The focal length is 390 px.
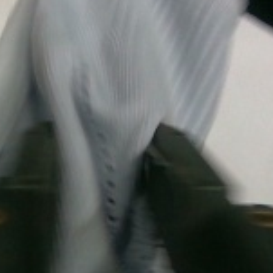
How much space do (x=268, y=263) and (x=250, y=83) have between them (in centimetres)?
32.8

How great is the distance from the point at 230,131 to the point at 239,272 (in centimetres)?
27.2

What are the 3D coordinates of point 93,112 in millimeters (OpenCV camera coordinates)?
(-12, -6, 104)

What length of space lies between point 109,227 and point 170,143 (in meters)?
0.03

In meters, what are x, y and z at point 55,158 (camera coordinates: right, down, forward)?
(-0.020, 0.005, 0.093)

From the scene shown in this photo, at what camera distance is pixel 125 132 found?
104mm

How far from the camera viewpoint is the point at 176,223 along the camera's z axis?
8.4 centimetres

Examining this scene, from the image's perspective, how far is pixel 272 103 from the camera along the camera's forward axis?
1.213ft

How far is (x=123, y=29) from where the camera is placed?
0.12m

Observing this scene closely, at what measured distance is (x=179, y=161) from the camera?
0.306 feet

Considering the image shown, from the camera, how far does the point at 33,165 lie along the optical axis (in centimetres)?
8.7

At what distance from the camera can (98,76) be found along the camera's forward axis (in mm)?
110

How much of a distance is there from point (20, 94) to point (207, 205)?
0.06 meters

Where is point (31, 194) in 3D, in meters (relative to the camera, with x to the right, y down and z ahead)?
(-0.021, 0.012, 0.077)

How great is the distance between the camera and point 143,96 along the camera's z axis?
11.4 centimetres

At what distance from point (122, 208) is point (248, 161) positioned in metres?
0.23

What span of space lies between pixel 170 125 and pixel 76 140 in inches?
1.22

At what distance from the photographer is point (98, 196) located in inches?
3.95
